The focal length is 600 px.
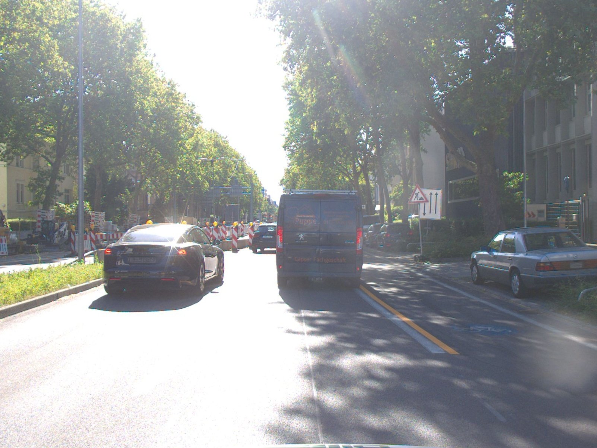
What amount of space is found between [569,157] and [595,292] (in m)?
27.4

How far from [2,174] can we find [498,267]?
188 feet

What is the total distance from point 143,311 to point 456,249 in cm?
1544

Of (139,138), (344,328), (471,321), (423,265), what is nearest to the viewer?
(344,328)

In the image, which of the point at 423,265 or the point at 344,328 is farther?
the point at 423,265

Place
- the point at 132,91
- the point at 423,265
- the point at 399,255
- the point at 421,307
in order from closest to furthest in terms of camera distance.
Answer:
the point at 421,307, the point at 423,265, the point at 399,255, the point at 132,91

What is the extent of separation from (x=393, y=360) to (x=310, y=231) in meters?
6.71

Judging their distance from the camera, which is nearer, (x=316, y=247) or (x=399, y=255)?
(x=316, y=247)

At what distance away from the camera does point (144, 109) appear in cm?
4913

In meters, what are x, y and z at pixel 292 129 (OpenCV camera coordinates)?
(-0.62, -9.81, 65.90)

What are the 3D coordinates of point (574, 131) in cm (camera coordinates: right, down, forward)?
(1622, -517, 3510)

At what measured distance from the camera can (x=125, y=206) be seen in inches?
3152

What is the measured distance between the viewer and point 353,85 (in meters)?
21.5

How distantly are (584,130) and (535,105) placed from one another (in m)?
7.41

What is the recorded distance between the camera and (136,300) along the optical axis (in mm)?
11828

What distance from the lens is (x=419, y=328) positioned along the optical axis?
9.01 meters

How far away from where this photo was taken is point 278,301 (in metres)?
11.8

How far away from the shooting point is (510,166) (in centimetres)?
4128

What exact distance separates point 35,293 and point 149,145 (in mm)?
50981

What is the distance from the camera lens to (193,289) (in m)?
12.0

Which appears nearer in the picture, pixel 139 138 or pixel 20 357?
pixel 20 357

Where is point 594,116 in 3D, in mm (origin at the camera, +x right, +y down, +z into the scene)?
(15859, -5483, 32010)

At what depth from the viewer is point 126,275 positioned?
1128cm
